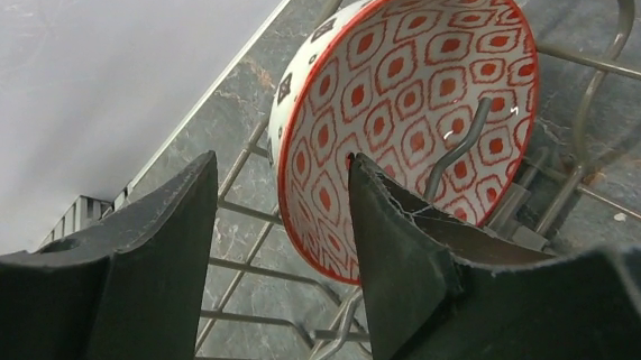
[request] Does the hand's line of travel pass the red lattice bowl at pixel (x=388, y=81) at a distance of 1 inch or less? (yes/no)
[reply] No.
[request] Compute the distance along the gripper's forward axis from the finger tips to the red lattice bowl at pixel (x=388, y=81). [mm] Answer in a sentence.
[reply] Ignoring sideways offset, the red lattice bowl at pixel (x=388, y=81) is ahead of the fingertips along the approach axis by 48 millimeters.
